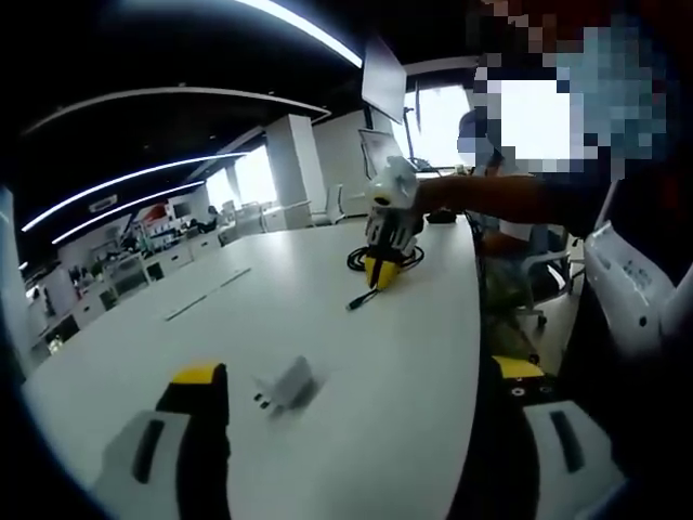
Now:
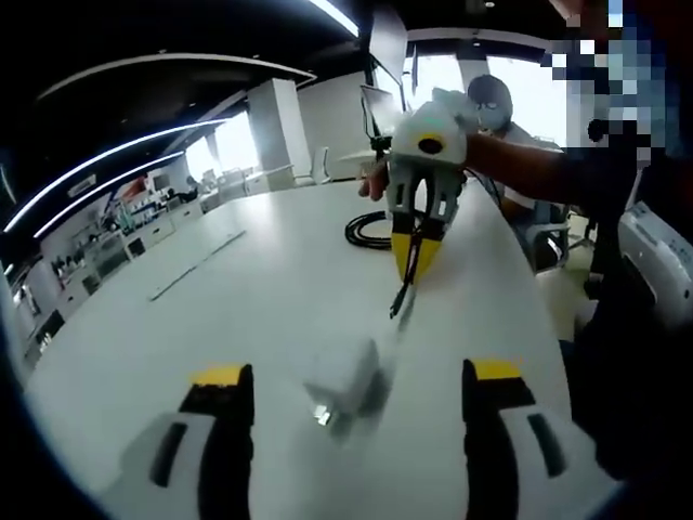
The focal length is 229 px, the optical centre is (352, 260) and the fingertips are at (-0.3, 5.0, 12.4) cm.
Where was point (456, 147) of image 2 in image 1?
[401, 198]
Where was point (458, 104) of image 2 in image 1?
[400, 168]
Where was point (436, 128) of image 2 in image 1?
[383, 188]
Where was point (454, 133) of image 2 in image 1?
[395, 190]
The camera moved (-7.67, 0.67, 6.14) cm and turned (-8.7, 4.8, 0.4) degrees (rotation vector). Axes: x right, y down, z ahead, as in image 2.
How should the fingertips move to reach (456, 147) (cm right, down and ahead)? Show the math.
Match in image 1: (401, 198)
Lens distortion: too large to triangulate
Depth by eye ≈ 18.9 cm
Right of the camera ≈ 10.2 cm
Down from the camera ≈ -11.1 cm
Offset = (right, down, depth) − fingertips = (10.2, -11.1, 18.9) − (-0.3, 5.0, 12.4) = (10.5, -16.1, 6.5) cm
Would the fingertips close on that exact spot? no
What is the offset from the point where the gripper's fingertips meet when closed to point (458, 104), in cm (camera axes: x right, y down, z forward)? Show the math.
Match in image 1: (400, 168)
Lens distortion: too large to triangulate
Depth by eye ≈ 17.0 cm
Right of the camera ≈ 10.5 cm
Down from the camera ≈ -15.5 cm
Offset = (right, down, depth) − fingertips = (10.5, -15.5, 17.0) − (-0.3, 5.0, 12.4) = (10.8, -20.5, 4.6) cm
Would the fingertips close on that exact spot? no
